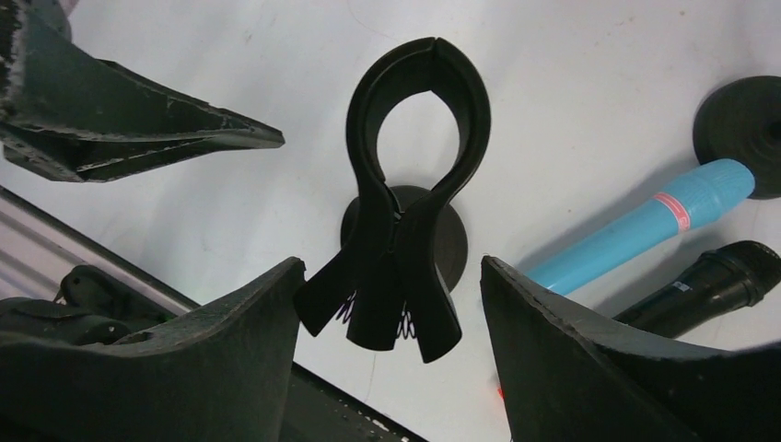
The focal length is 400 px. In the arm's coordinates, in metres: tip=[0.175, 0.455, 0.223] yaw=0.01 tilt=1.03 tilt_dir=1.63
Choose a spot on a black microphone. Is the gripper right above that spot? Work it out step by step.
Black microphone: pixel (725, 283)
Going straight down, the gripper lands at: (392, 267)
Offset right in the image ≈ 0.242 m
Offset up in the image ≈ -0.006 m
Image right, in the arm's axes = (cos(yaw), sin(yaw)) = (cos(0.01), sin(0.01)) = (1.000, 0.010)
Image up, in the arm's axes = (-sin(yaw), cos(yaw)) = (-0.010, 1.000)
Move = offset right × image right + offset up × image up = 0.242 × (1.000, 0.010) + (-0.006) × (-0.010, 1.000) = (0.242, -0.004) m
Target = tip + move = (0.175, 0.455) + (0.242, -0.004) = (0.417, 0.451) m
Length of the move = √(0.242² + (-0.004)²) = 0.242 m
Lined up (within 0.02 m)? 0.242 ≥ 0.02, so no
